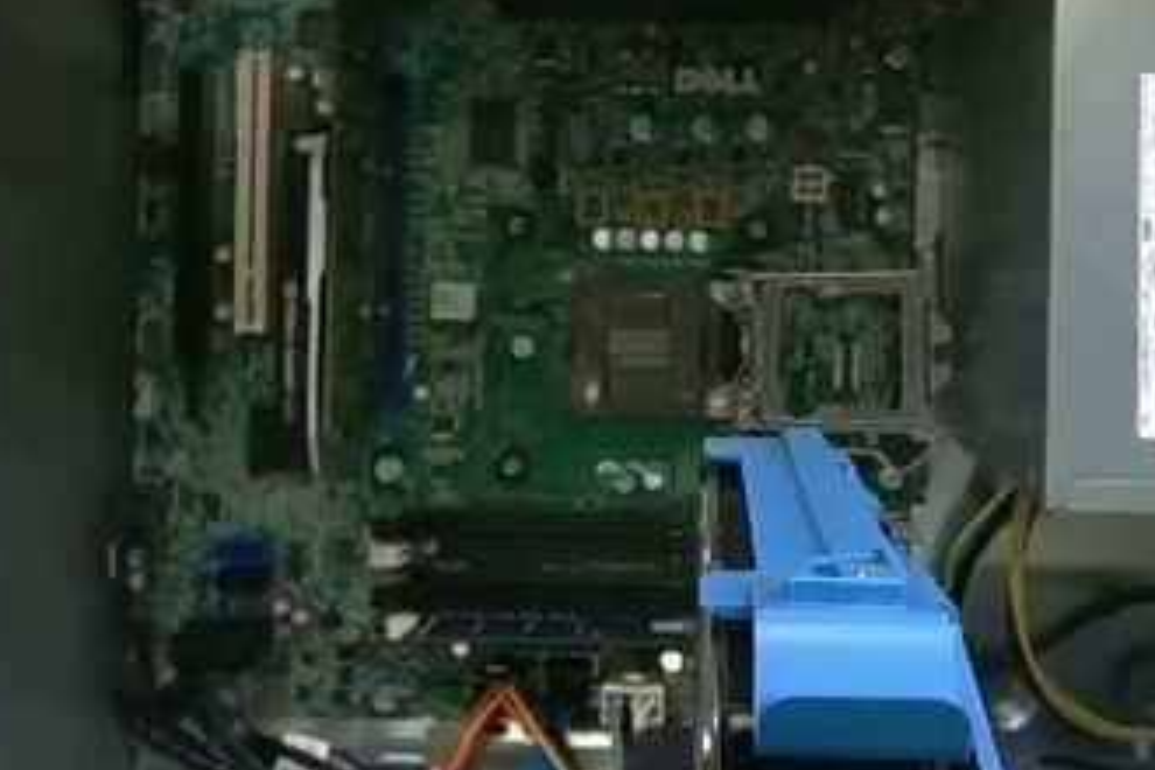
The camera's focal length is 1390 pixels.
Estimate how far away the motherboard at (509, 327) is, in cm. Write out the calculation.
Actual span ≈ 24.5 cm
Endpoints: (139, 320), (930, 335)
Span in the image = √((930 - 139)² + (335 - 320)²) = 791 px
Depth = focal length × actual span / span in the image = 1390 × 24.5 / 791 = 43.1 cm
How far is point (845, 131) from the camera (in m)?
0.436
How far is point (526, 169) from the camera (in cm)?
43.5
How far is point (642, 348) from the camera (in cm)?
43.4
